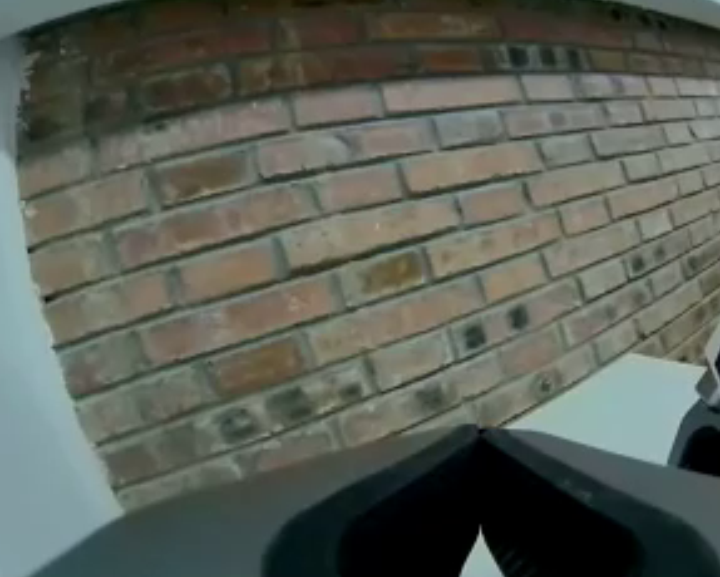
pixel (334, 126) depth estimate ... 48.4 cm
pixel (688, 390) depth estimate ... 41.1 cm
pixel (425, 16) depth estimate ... 50.0 cm
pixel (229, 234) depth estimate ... 46.4 cm
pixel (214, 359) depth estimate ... 46.1 cm
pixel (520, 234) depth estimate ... 53.4 cm
